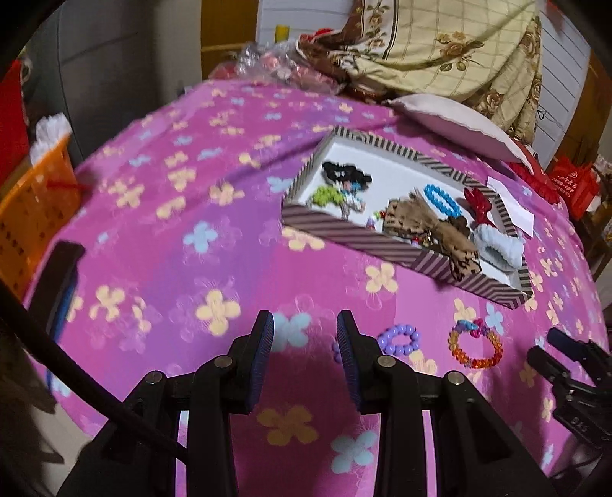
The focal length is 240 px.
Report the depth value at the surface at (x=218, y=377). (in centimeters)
6.7 cm.
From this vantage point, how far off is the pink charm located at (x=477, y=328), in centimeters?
18.7 cm.
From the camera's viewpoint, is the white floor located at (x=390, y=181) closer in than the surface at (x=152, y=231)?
No.
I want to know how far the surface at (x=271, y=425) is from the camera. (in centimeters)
13.9 cm.
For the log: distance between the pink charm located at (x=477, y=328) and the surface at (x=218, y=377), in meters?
0.240 m.
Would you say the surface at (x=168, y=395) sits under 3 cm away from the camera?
No.
